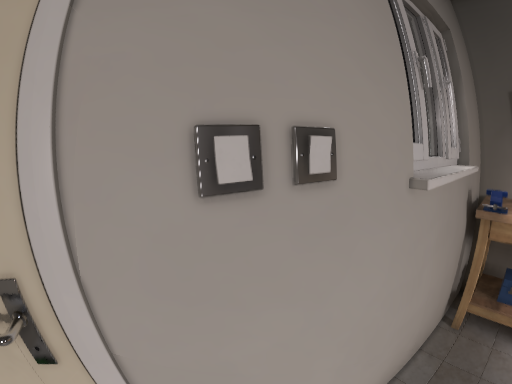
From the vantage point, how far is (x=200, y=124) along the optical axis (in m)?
0.266

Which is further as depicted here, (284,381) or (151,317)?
(284,381)

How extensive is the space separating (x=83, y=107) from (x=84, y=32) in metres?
0.101

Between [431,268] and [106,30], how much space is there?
46.07 inches

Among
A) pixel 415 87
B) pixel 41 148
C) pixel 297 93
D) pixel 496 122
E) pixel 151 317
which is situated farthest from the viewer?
pixel 496 122

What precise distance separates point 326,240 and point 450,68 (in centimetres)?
146.6

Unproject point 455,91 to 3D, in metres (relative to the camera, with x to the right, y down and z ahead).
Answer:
(1.206, -0.607, 0.943)

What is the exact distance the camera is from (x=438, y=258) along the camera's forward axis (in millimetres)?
767

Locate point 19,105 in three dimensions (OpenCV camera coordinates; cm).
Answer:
(-26.3, -9.6, 14.8)

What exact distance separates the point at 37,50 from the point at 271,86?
1.034 ft

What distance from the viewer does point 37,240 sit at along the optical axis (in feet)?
0.572

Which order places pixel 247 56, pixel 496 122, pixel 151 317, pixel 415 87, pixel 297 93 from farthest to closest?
pixel 496 122 > pixel 415 87 > pixel 297 93 > pixel 247 56 > pixel 151 317

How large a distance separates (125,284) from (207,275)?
10.9 cm

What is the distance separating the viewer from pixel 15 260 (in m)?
0.167

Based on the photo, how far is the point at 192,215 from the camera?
0.274 metres

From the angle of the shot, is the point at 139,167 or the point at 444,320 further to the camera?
the point at 444,320

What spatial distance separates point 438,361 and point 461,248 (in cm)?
73.5

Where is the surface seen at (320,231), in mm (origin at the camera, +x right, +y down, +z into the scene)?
(108, 66, 376)

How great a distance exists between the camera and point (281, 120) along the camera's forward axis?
317 mm

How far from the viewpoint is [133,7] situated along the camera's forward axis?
200 mm

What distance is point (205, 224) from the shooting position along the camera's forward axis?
0.282m

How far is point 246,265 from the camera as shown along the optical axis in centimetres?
31.6
